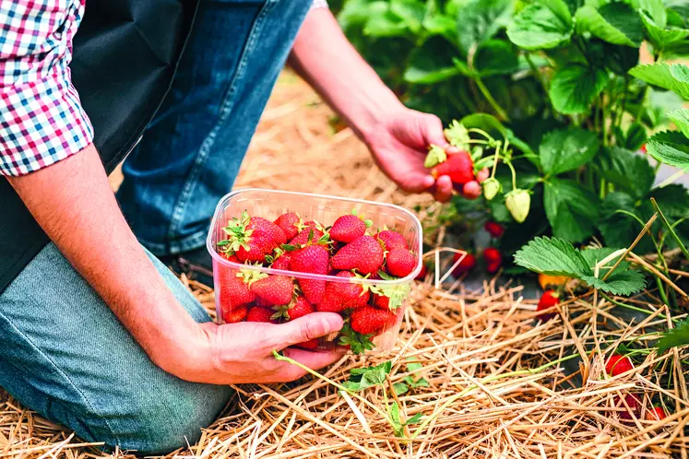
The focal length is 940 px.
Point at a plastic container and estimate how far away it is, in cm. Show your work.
Location: (326, 218)
Edges: (210, 226), (419, 270)
Size in the image = sqrt((419 - 210)^2 + (270 - 226)^2) = 214 px
Actual size ≈ 17.5 cm
Depth = focal length * actual size / size in the image = 940 * 17.5 / 214 = 76.9 cm
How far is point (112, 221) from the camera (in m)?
0.650
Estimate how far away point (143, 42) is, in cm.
71.3
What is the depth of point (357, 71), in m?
0.875
